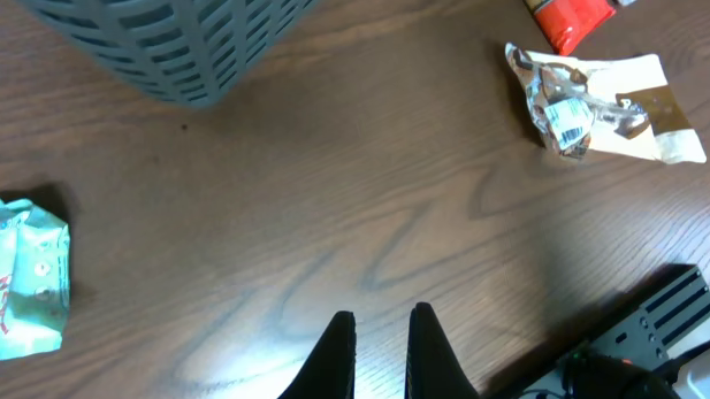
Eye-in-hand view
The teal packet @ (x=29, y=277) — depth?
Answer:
Its depth is about 270 mm.
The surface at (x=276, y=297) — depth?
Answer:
Its depth is about 345 mm.
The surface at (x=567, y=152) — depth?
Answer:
Its depth is about 378 mm.
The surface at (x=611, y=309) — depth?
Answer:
Its depth is about 421 mm.
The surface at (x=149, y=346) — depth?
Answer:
Its depth is about 318 mm.
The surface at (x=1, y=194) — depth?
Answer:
Its depth is about 308 mm.
